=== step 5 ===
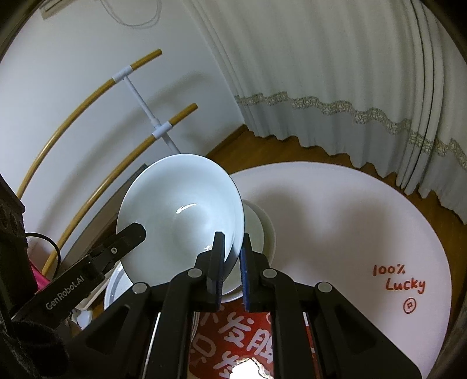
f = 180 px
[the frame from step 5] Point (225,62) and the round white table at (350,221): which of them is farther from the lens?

point (225,62)

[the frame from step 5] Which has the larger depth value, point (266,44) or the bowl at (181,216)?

point (266,44)

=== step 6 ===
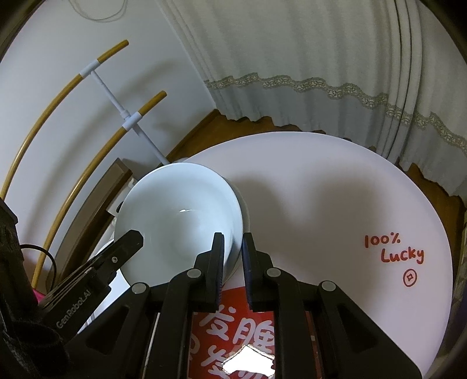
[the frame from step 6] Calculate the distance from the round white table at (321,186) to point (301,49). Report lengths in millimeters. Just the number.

847

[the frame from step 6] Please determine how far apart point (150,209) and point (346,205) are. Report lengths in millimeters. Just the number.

207

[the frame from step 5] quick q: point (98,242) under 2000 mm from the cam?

Yes

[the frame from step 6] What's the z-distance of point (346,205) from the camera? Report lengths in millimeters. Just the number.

174

